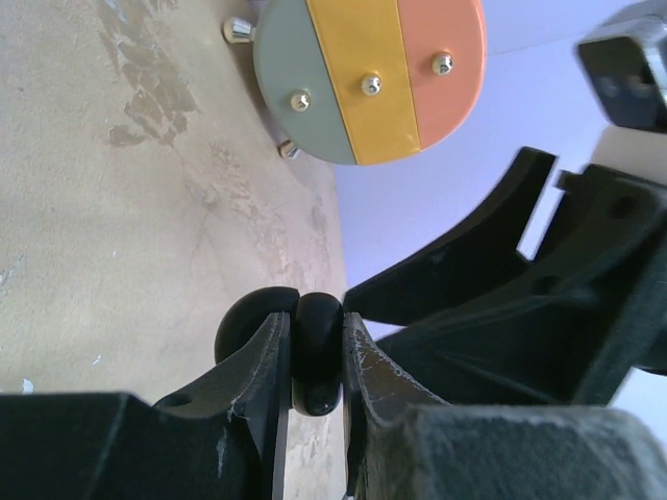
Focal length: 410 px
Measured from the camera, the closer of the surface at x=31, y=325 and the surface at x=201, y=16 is the surface at x=31, y=325.
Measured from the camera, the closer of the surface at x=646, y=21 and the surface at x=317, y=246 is the surface at x=646, y=21.
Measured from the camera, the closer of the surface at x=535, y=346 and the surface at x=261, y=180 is the surface at x=535, y=346.
